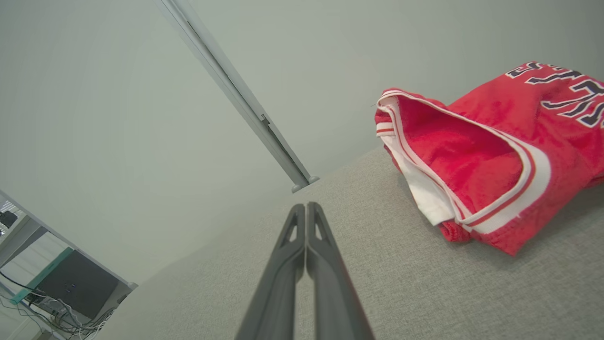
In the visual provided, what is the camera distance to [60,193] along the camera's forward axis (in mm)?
885

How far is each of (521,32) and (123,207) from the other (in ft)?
4.632

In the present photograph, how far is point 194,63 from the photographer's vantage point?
697 millimetres

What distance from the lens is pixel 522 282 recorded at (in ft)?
0.511

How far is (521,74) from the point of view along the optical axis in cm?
23.7

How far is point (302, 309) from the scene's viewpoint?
0.235m

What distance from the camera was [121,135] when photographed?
0.789 m

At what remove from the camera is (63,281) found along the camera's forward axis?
1524mm

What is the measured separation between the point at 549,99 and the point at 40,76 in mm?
1178

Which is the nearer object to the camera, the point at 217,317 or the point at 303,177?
the point at 217,317

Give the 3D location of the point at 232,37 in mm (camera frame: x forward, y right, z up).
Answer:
(655, -187, 355)

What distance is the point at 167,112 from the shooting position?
2.480ft

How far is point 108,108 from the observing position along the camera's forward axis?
0.752m

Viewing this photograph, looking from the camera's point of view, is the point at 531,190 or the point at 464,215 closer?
the point at 531,190

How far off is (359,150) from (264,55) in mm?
401

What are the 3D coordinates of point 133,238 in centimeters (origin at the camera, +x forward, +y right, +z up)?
(97.7, -72.8, -29.6)

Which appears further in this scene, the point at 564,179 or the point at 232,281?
the point at 232,281

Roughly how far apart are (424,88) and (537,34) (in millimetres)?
308

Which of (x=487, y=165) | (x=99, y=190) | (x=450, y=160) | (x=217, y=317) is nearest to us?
(x=487, y=165)

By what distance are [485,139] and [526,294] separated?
0.413ft

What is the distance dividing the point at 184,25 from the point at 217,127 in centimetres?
28.3

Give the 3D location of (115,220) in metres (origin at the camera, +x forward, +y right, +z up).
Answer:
(0.936, -0.768, -0.208)

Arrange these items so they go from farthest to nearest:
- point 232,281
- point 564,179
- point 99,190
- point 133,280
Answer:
point 133,280
point 99,190
point 232,281
point 564,179
